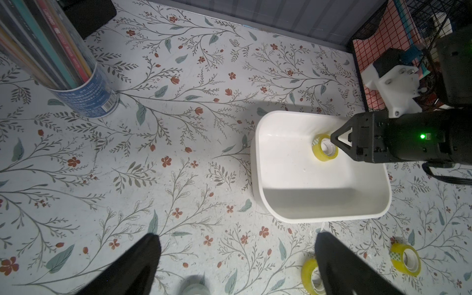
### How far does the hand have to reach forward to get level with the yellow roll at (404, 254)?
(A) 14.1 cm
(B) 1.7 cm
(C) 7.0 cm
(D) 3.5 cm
(A)

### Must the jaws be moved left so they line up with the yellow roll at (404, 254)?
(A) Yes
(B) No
(B)

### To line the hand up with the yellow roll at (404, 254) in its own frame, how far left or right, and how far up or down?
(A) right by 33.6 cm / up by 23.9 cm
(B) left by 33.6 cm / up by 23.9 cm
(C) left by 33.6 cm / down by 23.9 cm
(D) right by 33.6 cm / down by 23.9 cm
(D)

